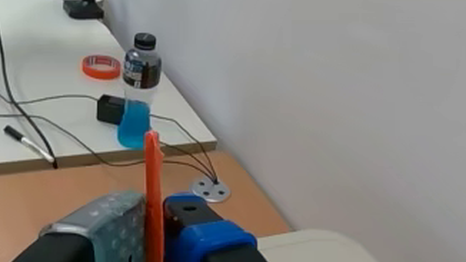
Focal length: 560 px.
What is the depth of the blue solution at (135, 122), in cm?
110.8
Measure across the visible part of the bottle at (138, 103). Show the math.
Real span ≈ 22.9 cm
Edge pixels: (135, 149), (145, 34)
Span in the image = √((145 − 135)² + (149 − 34)²) = 115 px
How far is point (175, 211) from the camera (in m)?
0.117
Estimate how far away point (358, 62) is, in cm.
81.2
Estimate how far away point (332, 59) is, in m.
0.859
